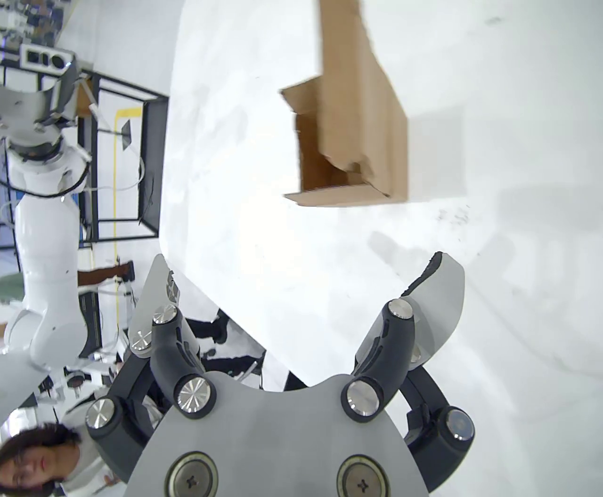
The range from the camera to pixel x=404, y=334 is 7.1 cm.
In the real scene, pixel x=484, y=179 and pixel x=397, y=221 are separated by 8.1 cm, point to point.
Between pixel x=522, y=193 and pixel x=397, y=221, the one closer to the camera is pixel x=522, y=193.
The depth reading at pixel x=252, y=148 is 35.2 cm.
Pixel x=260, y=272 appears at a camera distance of 36.6 cm.
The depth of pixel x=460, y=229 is 19.3 cm.
